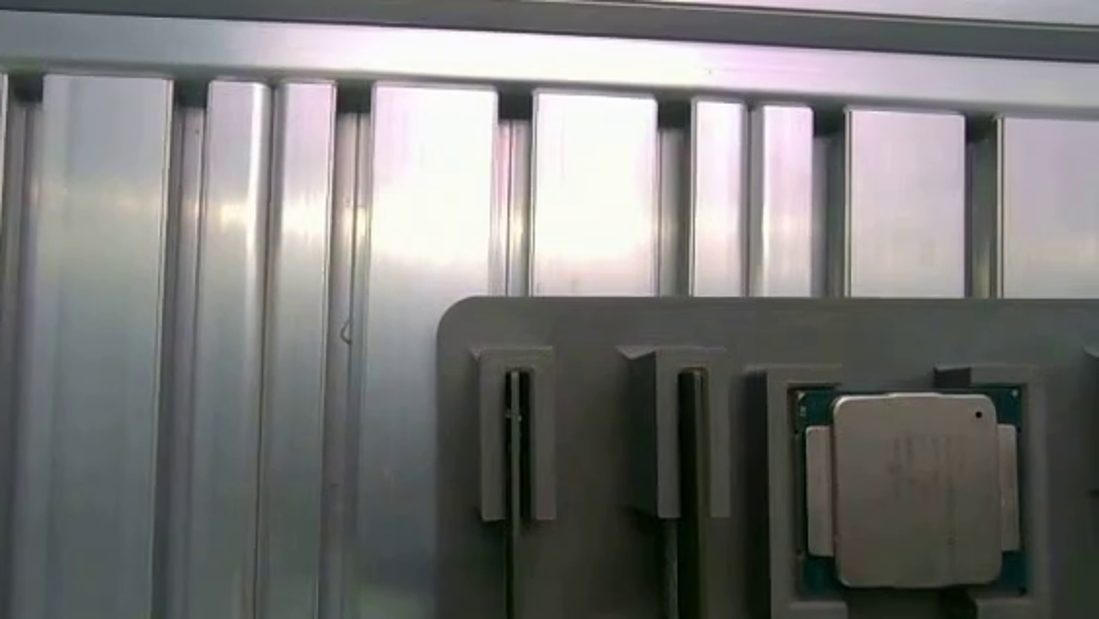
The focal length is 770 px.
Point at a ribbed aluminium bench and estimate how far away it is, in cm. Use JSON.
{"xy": [104, 471], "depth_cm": 18.3}
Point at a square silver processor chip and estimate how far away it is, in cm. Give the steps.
Pixel: (910, 493)
Endpoints: (917, 393), (917, 588)
Apparent span = 588 - 393 = 195 px
Actual span ~ 4.3 cm
Depth = focal length * actual span / apparent span = 770 * 4.3 / 195 = 17.0 cm
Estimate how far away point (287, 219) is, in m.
0.19
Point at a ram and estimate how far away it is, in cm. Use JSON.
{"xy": [514, 598], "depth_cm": 15.9}
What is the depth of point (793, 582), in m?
0.17
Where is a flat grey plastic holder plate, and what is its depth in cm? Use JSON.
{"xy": [600, 590], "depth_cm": 17.8}
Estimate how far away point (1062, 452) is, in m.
0.18
